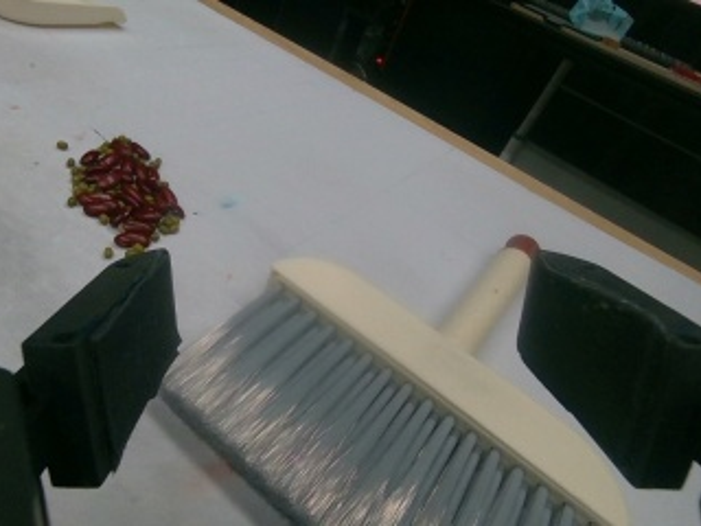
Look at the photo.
<question>Pick the farther one: the brush seen at column 417, row 384 or the beans seen at column 121, row 191.</question>
<answer>the beans</answer>
<question>Does the camera see the spot at column 559, row 79 from a shorter distance than the spot at column 336, row 472? (yes/no)</question>
<answer>no</answer>
<question>how far away is the spot at column 147, row 437 from the camera in this shot</question>
<answer>approx. 15.1 cm</answer>
<question>From this vantage point, how far off is the spot at column 412, row 380?</question>
<answer>approx. 18.6 cm</answer>
<question>Of the spot at column 128, row 367 and the spot at column 309, row 207, which lies nearer to the camera?</question>
<answer>the spot at column 128, row 367</answer>
<question>Work out how far the spot at column 150, row 106 is from the camera's viewpoint.</question>
<answer>approx. 31.5 cm</answer>
